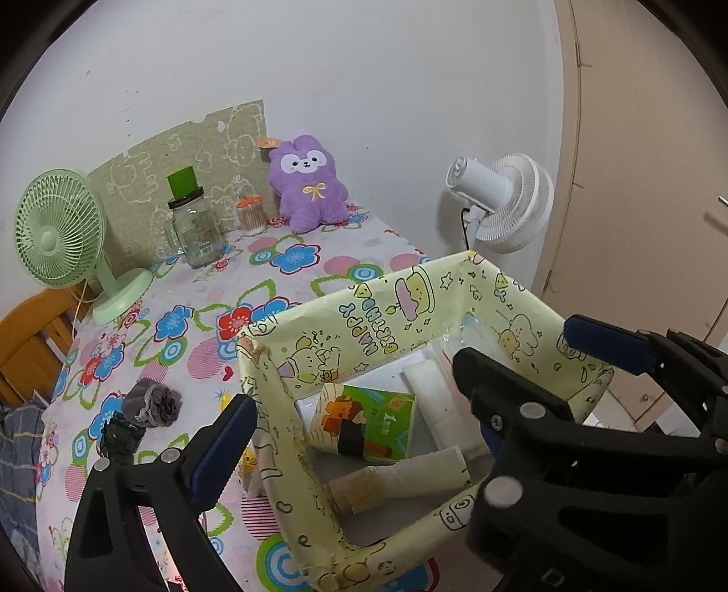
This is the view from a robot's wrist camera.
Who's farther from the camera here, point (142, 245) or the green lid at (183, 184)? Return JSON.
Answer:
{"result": "point (142, 245)"}
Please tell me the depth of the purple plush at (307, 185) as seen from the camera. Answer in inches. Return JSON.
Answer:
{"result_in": 18.4}
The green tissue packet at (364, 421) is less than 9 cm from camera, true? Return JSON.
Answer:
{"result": false}
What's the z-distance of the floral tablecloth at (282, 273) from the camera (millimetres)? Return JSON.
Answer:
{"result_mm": 399}
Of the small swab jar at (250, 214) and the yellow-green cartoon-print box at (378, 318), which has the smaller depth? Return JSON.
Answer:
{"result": "yellow-green cartoon-print box"}
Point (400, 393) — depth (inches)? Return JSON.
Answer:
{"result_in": 7.7}
